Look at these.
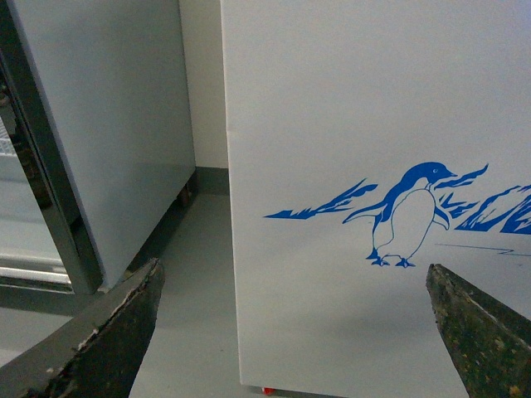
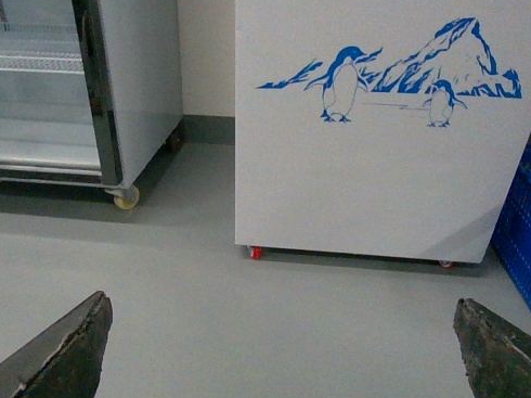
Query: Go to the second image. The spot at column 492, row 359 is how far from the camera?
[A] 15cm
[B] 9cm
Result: B
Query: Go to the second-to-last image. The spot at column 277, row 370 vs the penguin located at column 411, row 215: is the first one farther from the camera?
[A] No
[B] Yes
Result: B
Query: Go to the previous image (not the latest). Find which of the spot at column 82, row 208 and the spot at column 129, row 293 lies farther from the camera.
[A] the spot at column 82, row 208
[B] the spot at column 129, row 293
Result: A
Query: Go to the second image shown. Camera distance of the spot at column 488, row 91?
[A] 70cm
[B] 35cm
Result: A
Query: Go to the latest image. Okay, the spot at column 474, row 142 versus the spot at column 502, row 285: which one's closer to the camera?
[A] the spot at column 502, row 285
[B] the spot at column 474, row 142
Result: B
